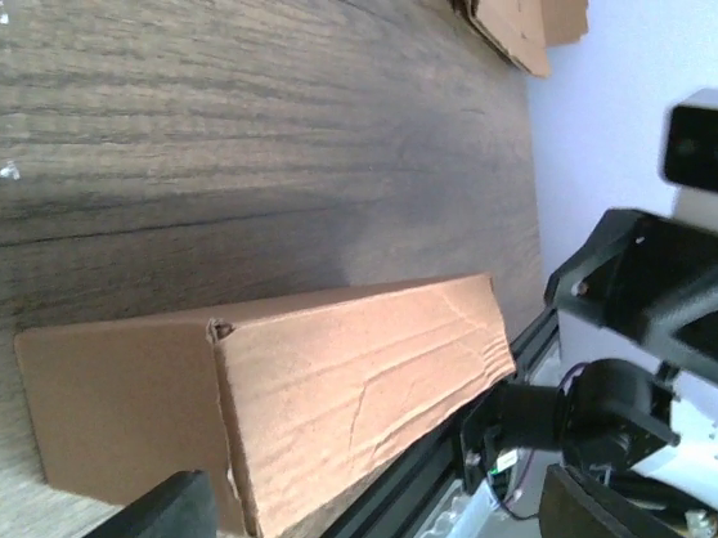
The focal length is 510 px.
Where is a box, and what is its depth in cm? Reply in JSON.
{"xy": [287, 395], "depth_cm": 12.6}
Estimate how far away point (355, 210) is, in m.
0.316
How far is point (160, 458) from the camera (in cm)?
12.6
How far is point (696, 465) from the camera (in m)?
0.402
